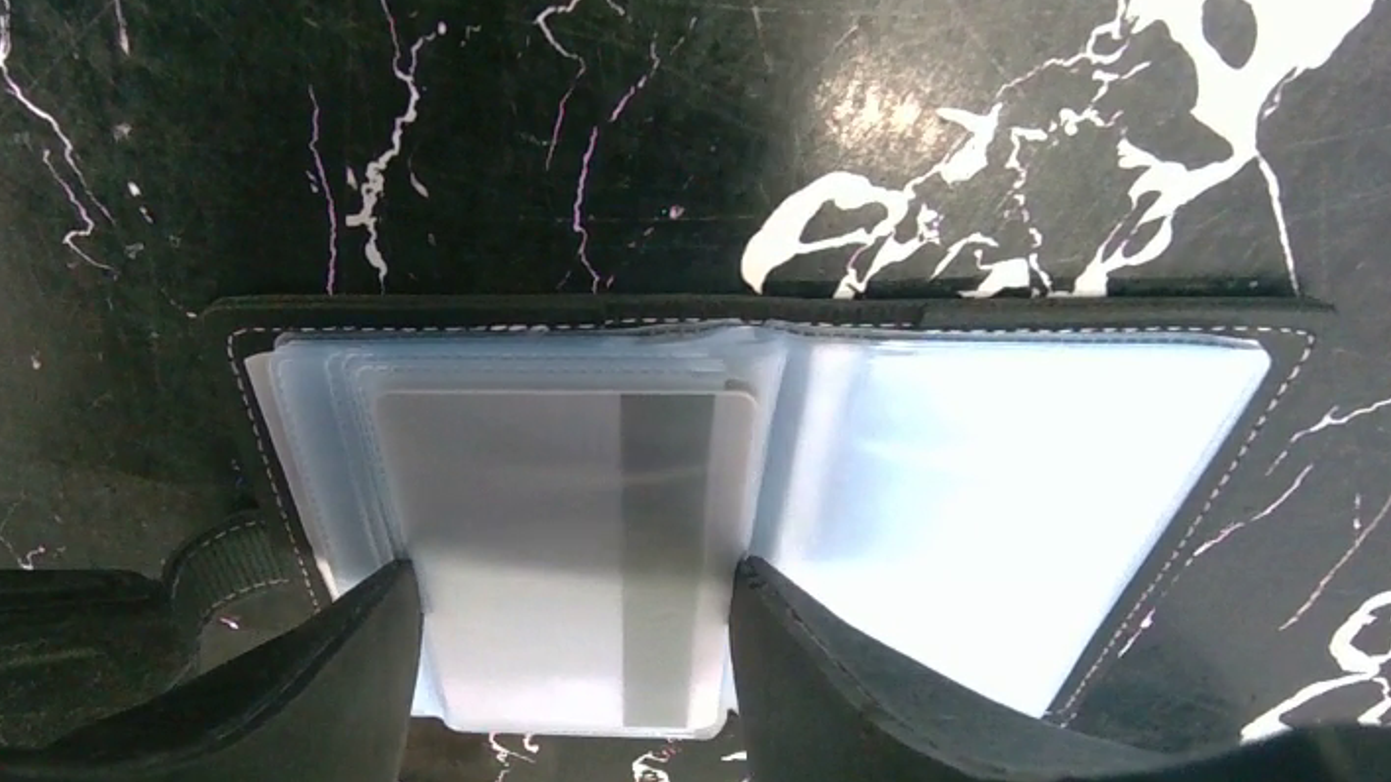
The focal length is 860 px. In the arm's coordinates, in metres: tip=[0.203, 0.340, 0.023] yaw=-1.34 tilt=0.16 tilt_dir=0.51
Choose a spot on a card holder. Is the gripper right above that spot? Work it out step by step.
Card holder: pixel (572, 450)
Spot straight below the gripper: (572, 571)
Gap right in the image ≈ -0.001 m
Gap up in the image ≈ 0.028 m
Image right, in the arm's axes = (cos(yaw), sin(yaw)) = (cos(-1.34), sin(-1.34)) = (0.229, -0.973)
Image up, in the arm's axes = (-sin(yaw), cos(yaw)) = (0.973, 0.229)
Move = gap right · image right + gap up · image up = -0.001 · (0.229, -0.973) + 0.028 · (0.973, 0.229) = (0.027, 0.007) m
Target = tip + move = (0.203, 0.340) + (0.027, 0.007) = (0.230, 0.347) m
Distance to move = √(0.027² + 0.007²) = 0.028 m
Lined up (within 0.02 m)? 0.028 ≥ 0.02, so no
